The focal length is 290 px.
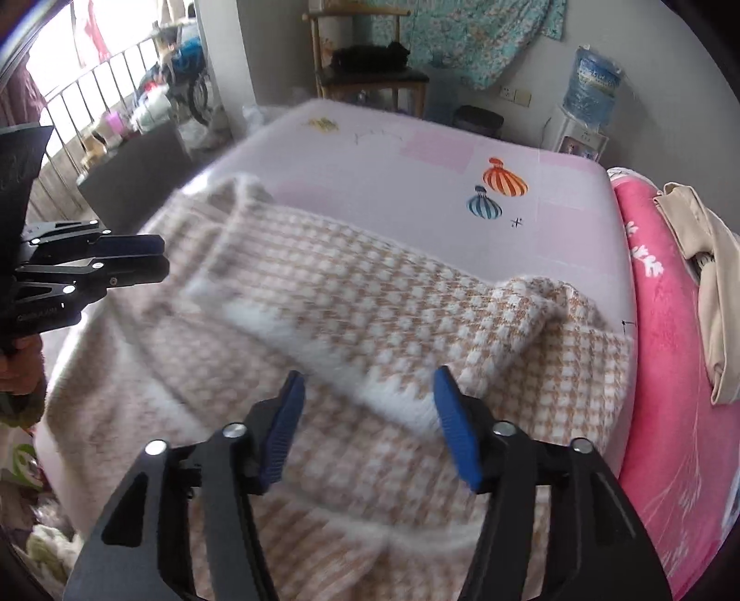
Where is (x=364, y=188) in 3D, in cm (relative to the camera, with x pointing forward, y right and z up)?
(30.5, -0.3, 13.4)

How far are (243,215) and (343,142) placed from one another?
22.4 cm

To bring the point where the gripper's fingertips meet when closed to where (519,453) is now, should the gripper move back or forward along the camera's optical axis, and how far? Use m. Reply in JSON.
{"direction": "back", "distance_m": 0.068}

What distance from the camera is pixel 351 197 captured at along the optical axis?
11.69 inches

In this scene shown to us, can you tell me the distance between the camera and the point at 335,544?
4.52 inches

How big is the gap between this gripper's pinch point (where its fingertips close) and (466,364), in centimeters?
6.0

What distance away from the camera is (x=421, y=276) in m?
0.19

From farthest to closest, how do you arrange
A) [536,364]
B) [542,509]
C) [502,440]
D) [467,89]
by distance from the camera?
[467,89]
[536,364]
[542,509]
[502,440]

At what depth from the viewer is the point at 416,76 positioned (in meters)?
0.78

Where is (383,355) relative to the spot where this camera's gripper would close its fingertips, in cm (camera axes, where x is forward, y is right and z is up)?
(3.6, 0.8, 0.8)

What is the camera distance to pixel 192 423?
144 millimetres

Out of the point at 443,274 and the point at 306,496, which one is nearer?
the point at 306,496

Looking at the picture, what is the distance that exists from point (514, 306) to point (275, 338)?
147 millimetres

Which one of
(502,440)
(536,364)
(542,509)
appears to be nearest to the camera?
(502,440)

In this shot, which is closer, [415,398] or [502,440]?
[502,440]

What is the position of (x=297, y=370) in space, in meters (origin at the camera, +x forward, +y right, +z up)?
(0.159, -0.041, -0.037)

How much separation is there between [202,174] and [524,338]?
0.45m

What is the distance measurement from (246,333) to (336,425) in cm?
8.1

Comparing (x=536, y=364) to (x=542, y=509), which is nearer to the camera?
(x=542, y=509)

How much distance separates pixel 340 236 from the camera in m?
0.20

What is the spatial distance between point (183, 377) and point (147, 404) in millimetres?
44

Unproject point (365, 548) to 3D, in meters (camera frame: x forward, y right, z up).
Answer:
(0.113, -0.001, -0.132)

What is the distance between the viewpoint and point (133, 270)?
124mm

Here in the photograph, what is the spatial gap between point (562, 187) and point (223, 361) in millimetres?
420

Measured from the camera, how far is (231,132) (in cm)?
131.3

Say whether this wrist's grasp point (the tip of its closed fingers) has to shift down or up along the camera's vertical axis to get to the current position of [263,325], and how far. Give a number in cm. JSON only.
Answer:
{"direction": "up", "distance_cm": 2.4}

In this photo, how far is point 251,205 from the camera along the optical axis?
0.758 feet
